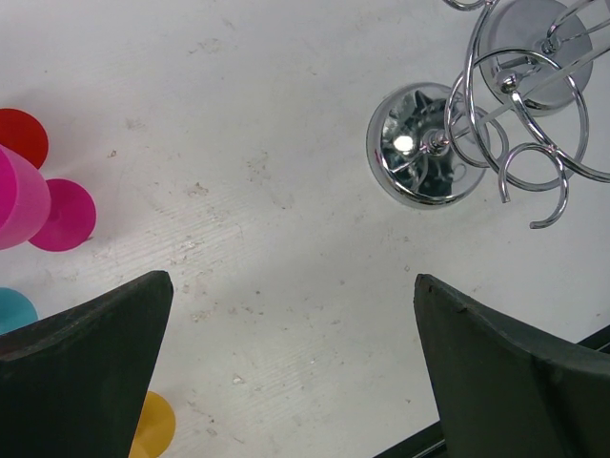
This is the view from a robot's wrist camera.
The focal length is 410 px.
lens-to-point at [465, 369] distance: 10.1 centimetres
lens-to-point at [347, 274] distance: 46.4 centimetres
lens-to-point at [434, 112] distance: 47.4 centimetres
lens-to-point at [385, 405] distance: 46.2 centimetres
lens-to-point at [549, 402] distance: 6.6 centimetres
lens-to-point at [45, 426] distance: 7.8 centimetres
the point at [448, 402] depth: 11.3 centimetres
